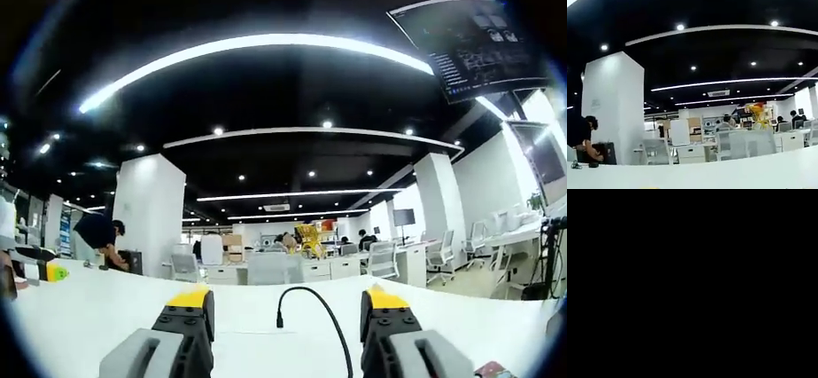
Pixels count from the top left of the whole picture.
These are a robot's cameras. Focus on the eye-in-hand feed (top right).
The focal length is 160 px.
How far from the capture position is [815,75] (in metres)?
4.39

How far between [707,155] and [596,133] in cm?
196.9

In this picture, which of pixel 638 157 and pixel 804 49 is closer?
pixel 638 157

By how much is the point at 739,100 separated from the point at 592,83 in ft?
14.39

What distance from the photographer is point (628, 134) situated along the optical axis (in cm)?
262.9

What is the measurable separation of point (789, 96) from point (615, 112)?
17.461 feet

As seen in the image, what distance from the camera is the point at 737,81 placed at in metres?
4.84

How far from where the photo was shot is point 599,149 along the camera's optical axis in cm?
201.9

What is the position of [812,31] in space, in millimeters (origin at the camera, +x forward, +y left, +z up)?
(2270, -2200, 1340)

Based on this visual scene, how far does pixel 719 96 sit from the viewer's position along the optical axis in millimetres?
5182

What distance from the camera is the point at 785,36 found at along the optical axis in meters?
2.93

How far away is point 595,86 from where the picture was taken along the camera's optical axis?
8.539ft

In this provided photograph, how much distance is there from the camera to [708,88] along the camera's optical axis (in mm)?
5147

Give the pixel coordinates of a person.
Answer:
(574, 137)

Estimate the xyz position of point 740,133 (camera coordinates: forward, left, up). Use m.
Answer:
(1.410, -0.448, -0.362)

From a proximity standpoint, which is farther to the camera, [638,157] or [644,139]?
[638,157]

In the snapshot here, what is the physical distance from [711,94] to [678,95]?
1112 mm
